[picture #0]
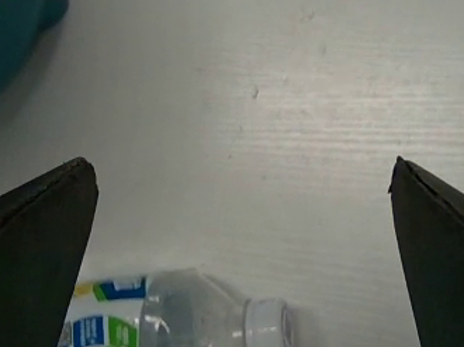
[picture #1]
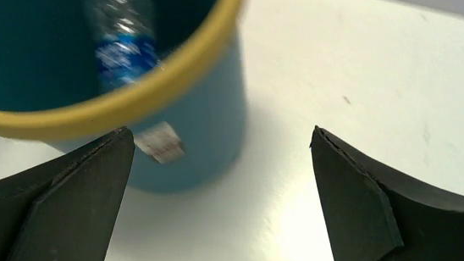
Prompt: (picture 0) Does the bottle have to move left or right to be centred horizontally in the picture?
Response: right

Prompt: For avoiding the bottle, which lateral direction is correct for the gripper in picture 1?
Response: right

